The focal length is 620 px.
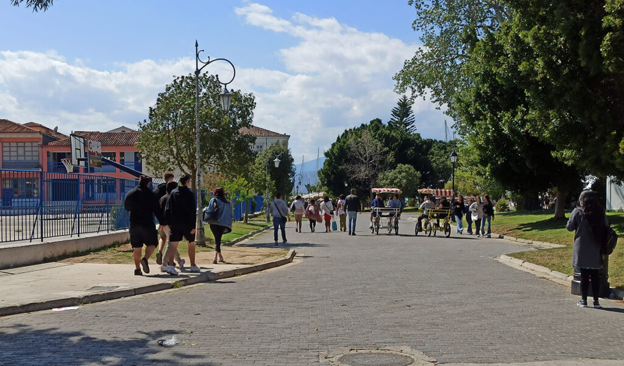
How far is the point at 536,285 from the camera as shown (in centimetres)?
1126

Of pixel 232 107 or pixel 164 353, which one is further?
pixel 232 107

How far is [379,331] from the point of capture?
7117mm

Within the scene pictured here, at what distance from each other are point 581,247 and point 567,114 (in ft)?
32.5

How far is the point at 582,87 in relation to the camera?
16.7 meters

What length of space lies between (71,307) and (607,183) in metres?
41.8

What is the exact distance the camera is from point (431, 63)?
35.5m

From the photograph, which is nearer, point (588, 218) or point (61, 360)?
point (61, 360)

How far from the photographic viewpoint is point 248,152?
2469cm

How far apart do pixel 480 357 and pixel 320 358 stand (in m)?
1.53

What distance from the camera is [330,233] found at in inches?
1135

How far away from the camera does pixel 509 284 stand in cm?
1131

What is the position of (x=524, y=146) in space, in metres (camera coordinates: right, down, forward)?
(9.07, -1.54, 26.34)

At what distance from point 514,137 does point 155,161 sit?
14732 millimetres

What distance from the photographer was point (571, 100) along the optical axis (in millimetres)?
16609

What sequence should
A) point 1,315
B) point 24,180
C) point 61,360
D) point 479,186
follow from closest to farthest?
1. point 61,360
2. point 1,315
3. point 24,180
4. point 479,186

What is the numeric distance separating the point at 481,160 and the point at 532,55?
1022 cm

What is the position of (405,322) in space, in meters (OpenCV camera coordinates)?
(1.16, 1.72, 7.66)

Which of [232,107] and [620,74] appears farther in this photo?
[232,107]

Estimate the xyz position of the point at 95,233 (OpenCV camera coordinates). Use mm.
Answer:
(-6004, 1414, 17188)

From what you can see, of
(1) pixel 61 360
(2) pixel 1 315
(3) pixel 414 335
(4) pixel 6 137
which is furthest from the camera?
(4) pixel 6 137

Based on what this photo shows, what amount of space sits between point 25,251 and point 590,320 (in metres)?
11.2

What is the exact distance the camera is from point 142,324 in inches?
297
